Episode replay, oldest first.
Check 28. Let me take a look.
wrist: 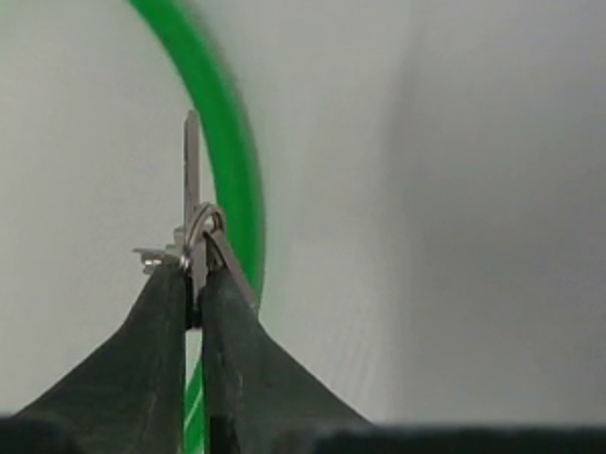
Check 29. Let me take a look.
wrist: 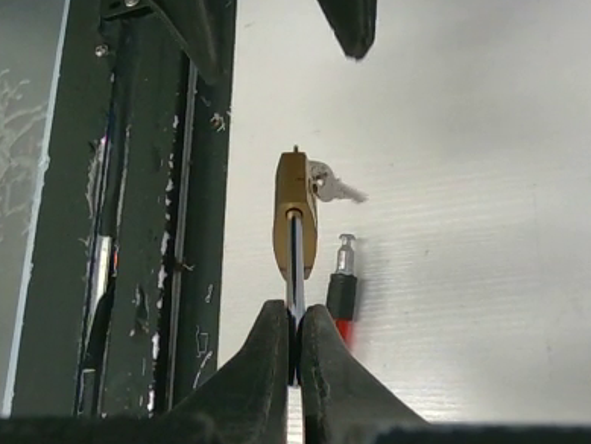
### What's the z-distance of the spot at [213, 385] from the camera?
3.6 in

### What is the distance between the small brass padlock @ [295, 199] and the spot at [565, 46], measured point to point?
9.9 in

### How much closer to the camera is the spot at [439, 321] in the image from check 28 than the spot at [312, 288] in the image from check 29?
5.2 in

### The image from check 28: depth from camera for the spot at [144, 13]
10.3 in

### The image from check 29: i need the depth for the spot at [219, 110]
17.1 in

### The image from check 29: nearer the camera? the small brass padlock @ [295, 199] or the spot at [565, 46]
the small brass padlock @ [295, 199]

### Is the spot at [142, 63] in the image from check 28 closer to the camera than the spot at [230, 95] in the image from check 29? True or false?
true

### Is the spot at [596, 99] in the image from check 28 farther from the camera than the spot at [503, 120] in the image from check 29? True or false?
false

